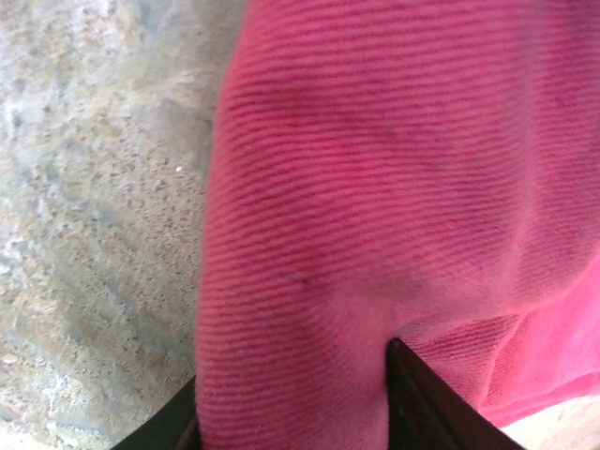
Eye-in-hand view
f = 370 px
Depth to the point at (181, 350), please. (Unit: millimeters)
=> Around 94 mm
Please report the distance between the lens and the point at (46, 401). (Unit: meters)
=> Around 0.083 m
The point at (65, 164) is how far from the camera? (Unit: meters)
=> Around 0.066 m
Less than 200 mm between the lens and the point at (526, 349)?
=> Yes
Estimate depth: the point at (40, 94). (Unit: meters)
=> Around 0.060 m
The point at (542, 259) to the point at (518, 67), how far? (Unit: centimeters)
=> Around 5.6 cm
